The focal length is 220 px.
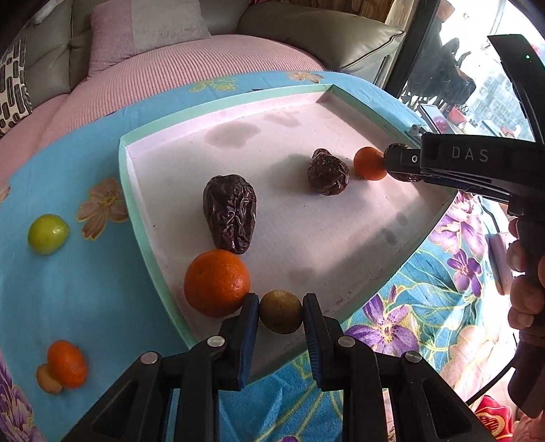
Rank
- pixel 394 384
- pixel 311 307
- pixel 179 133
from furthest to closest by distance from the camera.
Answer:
1. pixel 179 133
2. pixel 311 307
3. pixel 394 384

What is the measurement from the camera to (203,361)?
6.2 cm

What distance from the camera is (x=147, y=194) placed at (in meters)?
0.174

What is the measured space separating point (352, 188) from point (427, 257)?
100mm

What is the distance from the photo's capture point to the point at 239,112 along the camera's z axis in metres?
0.238

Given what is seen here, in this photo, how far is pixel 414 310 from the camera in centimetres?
14.3

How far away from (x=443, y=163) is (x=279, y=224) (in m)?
0.122

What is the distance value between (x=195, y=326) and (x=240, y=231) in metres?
0.068

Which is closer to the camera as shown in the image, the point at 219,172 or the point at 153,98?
the point at 219,172

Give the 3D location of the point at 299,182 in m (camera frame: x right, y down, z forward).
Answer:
(0.024, -0.035, 0.197)

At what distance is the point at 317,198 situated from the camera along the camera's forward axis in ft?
0.621

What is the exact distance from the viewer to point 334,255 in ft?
0.531

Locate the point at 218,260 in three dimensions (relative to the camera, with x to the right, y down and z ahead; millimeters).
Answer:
(-29, 21, 115)

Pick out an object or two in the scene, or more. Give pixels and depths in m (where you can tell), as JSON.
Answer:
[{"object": "small brown fruit", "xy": [280, 311], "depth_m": 0.105}, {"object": "blue floral cloth", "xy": [64, 287]}, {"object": "large orange", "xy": [216, 282], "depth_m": 0.108}, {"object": "small orange", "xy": [370, 163], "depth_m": 0.187}]

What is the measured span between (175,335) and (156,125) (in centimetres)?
19.7

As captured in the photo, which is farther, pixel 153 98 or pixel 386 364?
pixel 153 98

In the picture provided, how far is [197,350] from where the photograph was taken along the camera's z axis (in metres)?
0.068

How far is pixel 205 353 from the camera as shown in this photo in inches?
2.61
